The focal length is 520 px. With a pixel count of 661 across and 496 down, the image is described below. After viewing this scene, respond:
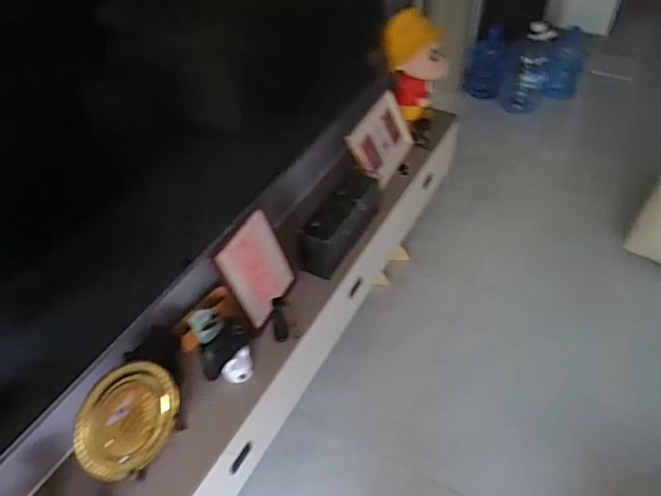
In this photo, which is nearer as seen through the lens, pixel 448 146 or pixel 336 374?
pixel 336 374

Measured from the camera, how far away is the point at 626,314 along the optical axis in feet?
5.33

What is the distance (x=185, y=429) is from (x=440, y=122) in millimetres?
1388

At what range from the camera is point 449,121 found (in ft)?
6.44

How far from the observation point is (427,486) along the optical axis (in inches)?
62.59

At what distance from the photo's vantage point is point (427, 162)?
6.260 ft

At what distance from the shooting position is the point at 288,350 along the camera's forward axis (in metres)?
1.35

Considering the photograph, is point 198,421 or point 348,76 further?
point 348,76

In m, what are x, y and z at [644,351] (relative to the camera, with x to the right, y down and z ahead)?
(0.912, 0.301, 1.501)

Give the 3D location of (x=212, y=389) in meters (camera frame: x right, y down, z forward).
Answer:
(-0.276, 0.330, 1.212)

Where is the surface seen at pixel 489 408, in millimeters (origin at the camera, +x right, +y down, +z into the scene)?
(496, 501, 1618)

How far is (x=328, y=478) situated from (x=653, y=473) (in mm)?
894

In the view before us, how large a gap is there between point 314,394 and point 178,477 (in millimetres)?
641

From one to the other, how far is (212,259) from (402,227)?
80.9cm

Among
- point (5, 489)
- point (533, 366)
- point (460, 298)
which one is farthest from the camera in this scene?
point (460, 298)

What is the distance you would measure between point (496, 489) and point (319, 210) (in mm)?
960

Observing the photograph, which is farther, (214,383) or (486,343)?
(486,343)

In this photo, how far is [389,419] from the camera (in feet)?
5.41

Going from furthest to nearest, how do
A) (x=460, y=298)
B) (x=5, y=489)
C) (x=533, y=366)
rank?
(x=460, y=298)
(x=533, y=366)
(x=5, y=489)

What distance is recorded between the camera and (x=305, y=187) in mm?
1731

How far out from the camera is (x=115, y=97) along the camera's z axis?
2476 mm

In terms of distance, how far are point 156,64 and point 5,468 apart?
208.3cm

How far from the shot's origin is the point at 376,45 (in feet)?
5.36
